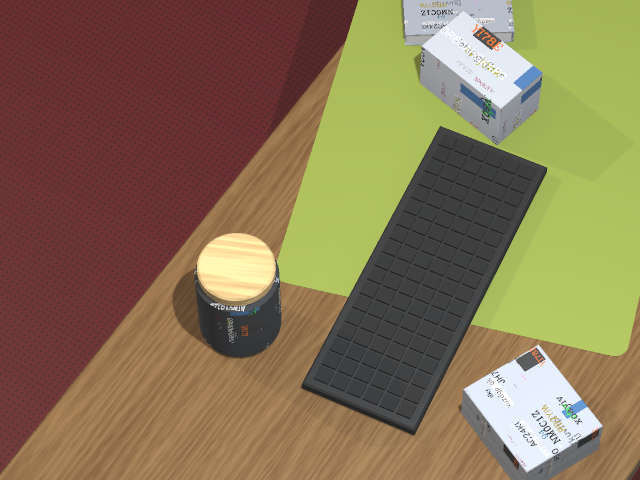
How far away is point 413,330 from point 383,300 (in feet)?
0.158

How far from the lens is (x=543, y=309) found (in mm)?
2575

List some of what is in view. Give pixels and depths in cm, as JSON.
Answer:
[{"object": "keyboard", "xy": [425, 280], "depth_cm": 257.5}, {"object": "jar", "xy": [238, 294], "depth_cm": 244.6}]

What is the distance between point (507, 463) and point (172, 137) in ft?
4.571

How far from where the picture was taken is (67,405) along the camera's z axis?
2.521 m

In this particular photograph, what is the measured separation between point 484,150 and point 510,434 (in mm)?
371

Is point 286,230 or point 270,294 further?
point 286,230

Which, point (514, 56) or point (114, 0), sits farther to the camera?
point (114, 0)

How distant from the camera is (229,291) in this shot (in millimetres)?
2448

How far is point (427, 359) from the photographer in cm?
252.6

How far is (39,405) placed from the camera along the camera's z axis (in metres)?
3.492

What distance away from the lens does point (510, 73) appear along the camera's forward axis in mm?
2641

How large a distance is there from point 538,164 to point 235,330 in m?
0.408

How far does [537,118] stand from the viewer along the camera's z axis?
2.700 meters

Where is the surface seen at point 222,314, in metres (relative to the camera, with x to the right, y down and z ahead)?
(-0.100, 0.077, 2.467)

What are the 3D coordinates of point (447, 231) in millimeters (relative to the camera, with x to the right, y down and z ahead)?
(139, -9, 2609)

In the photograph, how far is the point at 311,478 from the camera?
247.6cm

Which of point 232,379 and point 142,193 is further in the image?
point 142,193
